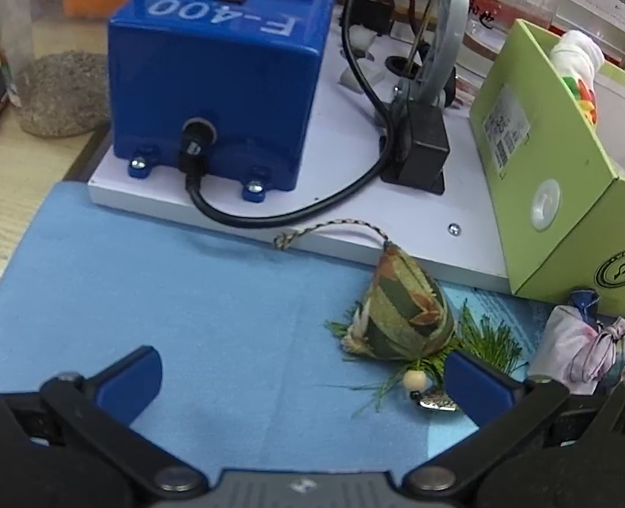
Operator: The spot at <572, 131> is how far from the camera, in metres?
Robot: 0.168 metres
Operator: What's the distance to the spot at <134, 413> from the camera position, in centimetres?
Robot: 11.1 centimetres
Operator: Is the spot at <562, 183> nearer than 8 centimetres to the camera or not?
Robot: No
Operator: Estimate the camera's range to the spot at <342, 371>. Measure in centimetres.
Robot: 18.3 centimetres
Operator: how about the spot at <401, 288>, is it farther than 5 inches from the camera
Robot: Yes
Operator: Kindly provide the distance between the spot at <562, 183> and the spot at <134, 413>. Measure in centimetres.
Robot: 19.3 centimetres
